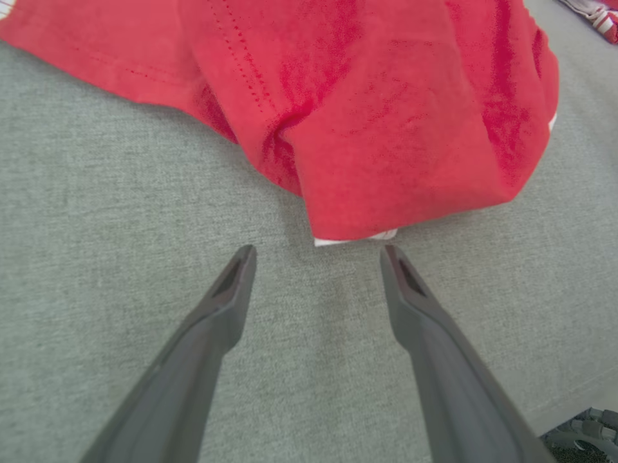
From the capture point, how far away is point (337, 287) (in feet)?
0.449

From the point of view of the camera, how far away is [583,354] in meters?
0.160

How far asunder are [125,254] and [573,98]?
33.4 centimetres

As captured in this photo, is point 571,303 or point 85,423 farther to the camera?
point 571,303

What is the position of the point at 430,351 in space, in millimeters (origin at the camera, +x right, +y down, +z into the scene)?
(26, 26, 68)

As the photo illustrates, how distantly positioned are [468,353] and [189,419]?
5.7cm

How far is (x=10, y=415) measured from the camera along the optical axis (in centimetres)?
9.8

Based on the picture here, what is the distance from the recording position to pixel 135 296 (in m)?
0.118

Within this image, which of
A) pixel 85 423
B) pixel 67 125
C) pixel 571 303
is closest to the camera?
pixel 85 423

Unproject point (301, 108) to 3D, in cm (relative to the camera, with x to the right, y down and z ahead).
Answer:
(-0.3, -4.7, 11.8)

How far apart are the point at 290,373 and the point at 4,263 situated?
112 millimetres

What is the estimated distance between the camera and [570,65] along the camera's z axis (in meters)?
0.268

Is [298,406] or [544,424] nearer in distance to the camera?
[298,406]

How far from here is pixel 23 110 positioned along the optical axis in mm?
135

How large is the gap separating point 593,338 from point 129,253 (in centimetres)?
23.2

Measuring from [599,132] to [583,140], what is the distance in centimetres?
2.8

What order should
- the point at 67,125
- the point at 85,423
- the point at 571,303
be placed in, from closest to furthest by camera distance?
the point at 85,423 → the point at 67,125 → the point at 571,303

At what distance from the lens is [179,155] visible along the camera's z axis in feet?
0.468

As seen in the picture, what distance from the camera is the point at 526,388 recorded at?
14.6 cm

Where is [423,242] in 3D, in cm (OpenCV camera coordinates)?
(5.5, 0.5, 15.3)

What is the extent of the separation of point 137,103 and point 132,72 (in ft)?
0.046

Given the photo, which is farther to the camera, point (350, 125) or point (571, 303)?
point (571, 303)

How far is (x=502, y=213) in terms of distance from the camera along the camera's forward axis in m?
0.172
